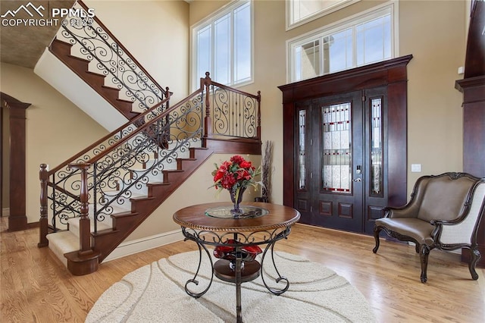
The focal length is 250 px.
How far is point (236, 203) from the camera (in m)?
2.18
